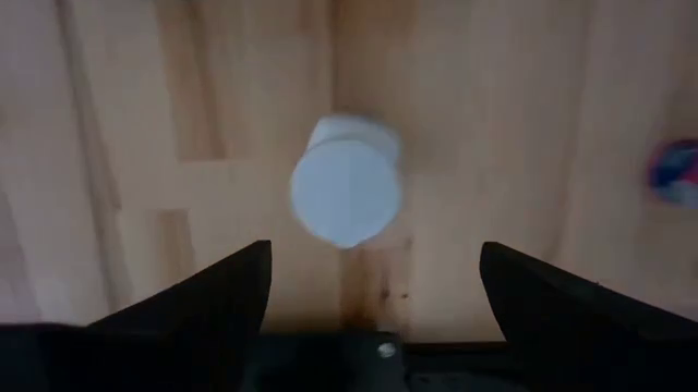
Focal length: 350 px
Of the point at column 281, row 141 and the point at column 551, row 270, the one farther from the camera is the point at column 281, row 141.
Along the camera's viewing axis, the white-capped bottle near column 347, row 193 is 13.0 cm out.
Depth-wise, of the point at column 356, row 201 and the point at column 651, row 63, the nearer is the point at column 356, row 201.
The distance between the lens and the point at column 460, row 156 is 20.6 cm.
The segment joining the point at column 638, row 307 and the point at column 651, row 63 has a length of 19.2 cm.
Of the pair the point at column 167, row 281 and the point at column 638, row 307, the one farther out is the point at column 167, row 281.
